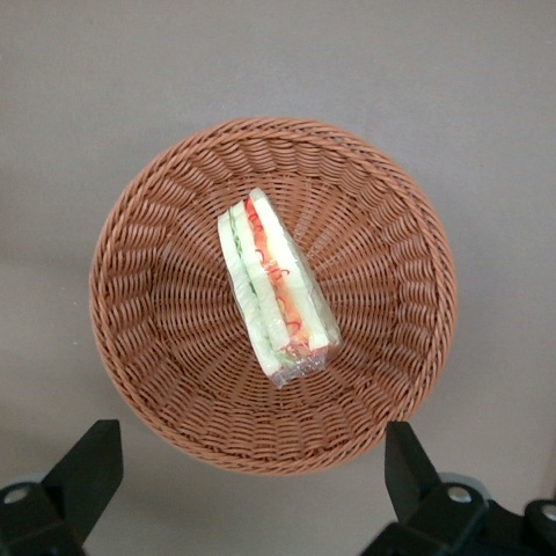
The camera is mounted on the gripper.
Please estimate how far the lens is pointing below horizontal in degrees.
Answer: 81
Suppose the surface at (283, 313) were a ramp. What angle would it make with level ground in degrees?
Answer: 41
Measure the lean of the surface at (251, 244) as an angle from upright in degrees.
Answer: 39
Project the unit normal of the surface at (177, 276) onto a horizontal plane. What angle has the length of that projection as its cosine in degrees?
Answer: 84
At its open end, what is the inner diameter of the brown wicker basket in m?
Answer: 0.273
